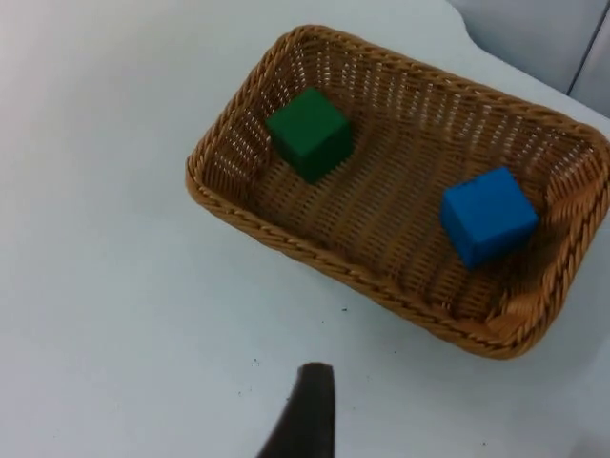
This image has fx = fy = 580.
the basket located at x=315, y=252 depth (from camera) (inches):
16.7
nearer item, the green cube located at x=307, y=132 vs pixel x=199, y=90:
green cube located at x=307, y=132
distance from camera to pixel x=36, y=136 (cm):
57.8
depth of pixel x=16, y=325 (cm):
50.2
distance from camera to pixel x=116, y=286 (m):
0.505
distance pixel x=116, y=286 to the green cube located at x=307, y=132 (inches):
8.3
